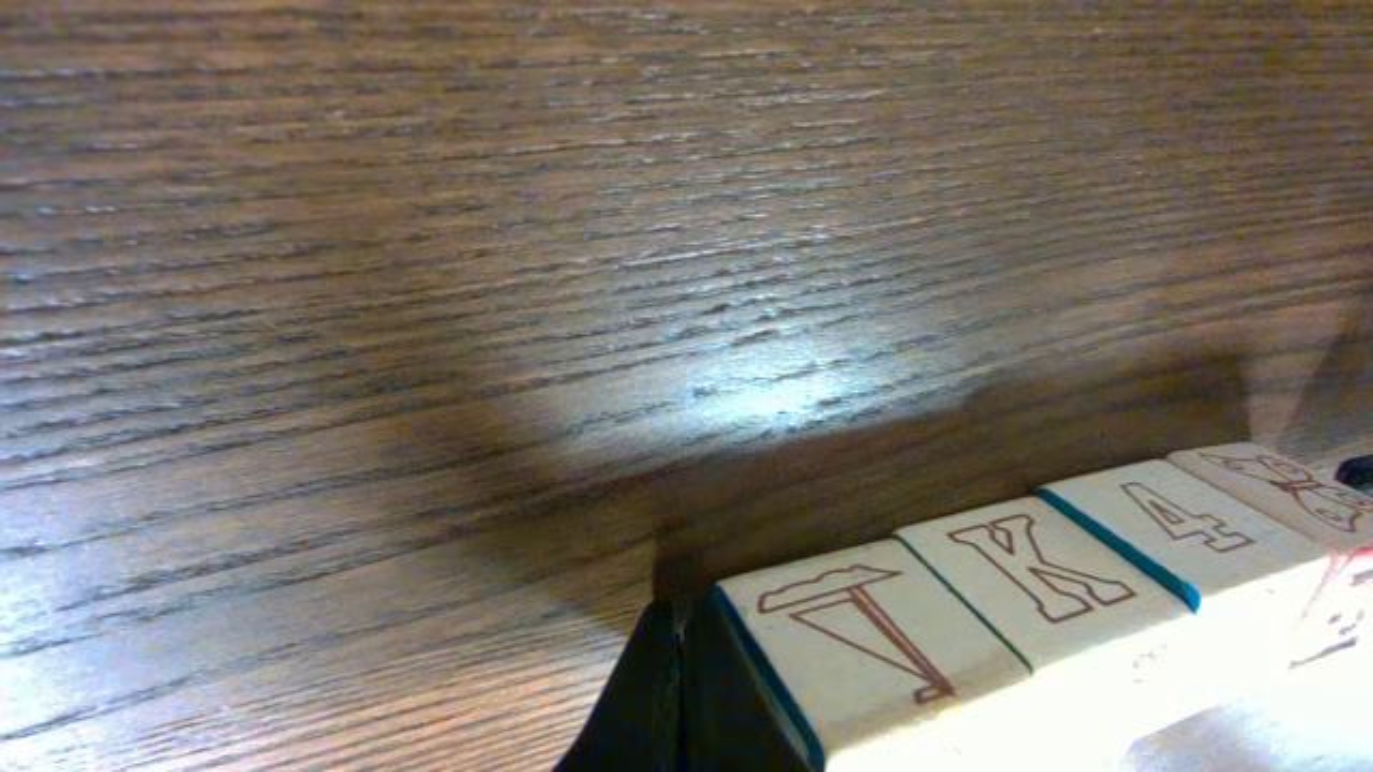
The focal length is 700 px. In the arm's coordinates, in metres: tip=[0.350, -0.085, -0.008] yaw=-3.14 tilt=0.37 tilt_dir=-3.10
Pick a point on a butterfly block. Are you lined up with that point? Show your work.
Butterfly block: pixel (1232, 560)
Going straight down, the gripper lands at: (671, 611)
Offset right in the picture ≈ 0.078 m
Offset up in the picture ≈ 0.006 m
Picture right, in the arm's axes = (cos(yaw), sin(yaw)) = (cos(-3.14), sin(-3.14)) = (-1.000, -0.002)
Picture up, in the arm's axes = (-sin(yaw), cos(yaw)) = (0.002, -1.000)
Move = offset right × picture right + offset up × picture up = 0.078 × (-1.000, -0.002) + 0.006 × (0.002, -1.000) = (-0.078, -0.006) m
Target = tip + move = (0.350, -0.085) + (-0.078, -0.006) = (0.272, -0.091) m
Distance to move = √((-0.078)² + (-0.006)²) = 0.078 m
Lined up (within 0.02 m)? 0.078 ≥ 0.02, so no
